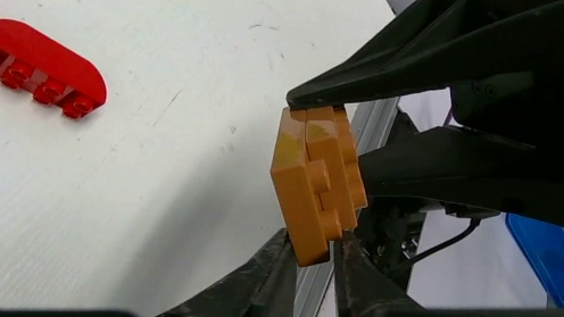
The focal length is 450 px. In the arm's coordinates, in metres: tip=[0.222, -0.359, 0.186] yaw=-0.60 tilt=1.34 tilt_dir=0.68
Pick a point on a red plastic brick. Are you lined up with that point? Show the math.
Red plastic brick: at (32, 63)
Where the gripper would land, going straight down: (90, 277)
Error right in the picture ≈ -0.059 m
Error up in the picture ≈ 0.097 m
Picture right, in the arm's axes = (cos(yaw), sin(yaw)) = (cos(-0.60), sin(-0.60)) = (0.825, -0.565)
Picture up, in the arm's axes = (-sin(yaw), cos(yaw)) = (0.565, 0.825)
Move = error right · picture right + error up · picture up = -0.059 · (0.825, -0.565) + 0.097 · (0.565, 0.825) = (0.006, 0.113) m
New position = tip + move = (0.222, -0.359) + (0.006, 0.113) = (0.228, -0.246) m
Distance to move = √(0.006² + 0.113²) = 0.113 m
Lined up (within 0.02 m)? 0.113 ≥ 0.02, so no
